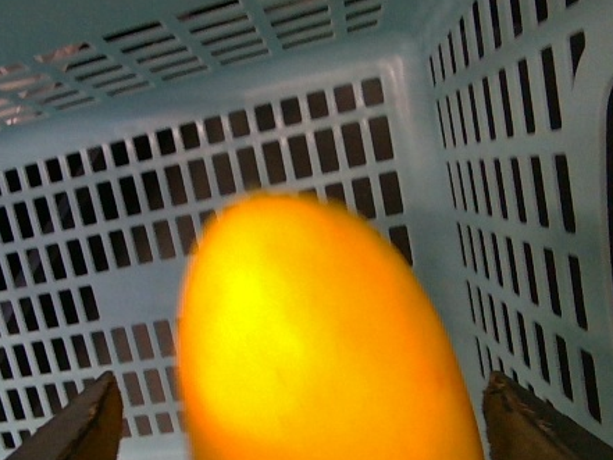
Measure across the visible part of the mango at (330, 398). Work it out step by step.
Actual span: about 4.8 cm
Opposite edges: (184, 429), (461, 372)
Span in the image = sqrt((461 - 184)^2 + (429 - 372)^2) = 283 px
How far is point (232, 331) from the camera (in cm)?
8.8
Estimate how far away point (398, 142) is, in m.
0.273
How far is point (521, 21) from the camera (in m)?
0.154
